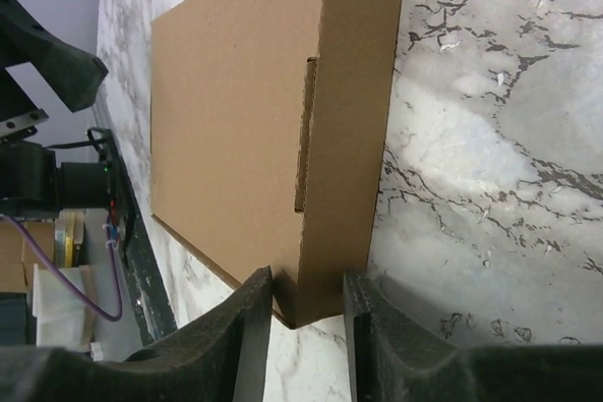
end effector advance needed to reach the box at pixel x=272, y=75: 5.1 cm
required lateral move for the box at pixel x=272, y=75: Left
